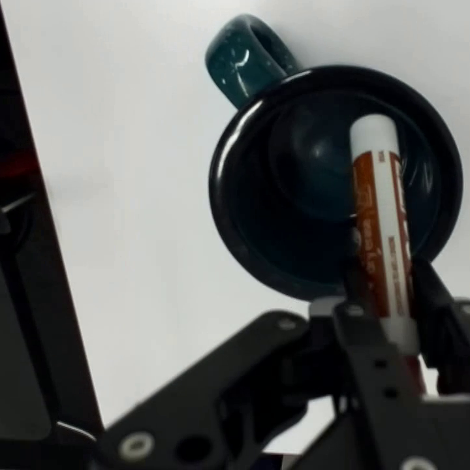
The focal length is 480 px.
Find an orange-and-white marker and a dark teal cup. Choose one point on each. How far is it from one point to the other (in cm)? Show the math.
Orange-and-white marker: at (374, 141), depth ≈ 17.7 cm
Dark teal cup: at (281, 164), depth ≈ 26.7 cm
Offset across the image ≈ 3.7 cm
Depth offset = 26.7 - 17.7 = 9.0 cm
Straight-line distance = sqrt(offset across the image^2 + depth offset^2) = sqrt(3.7^2 + 9.0^2) = 9.7 cm
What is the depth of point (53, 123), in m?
0.289
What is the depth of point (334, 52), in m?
0.258
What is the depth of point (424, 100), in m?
0.183
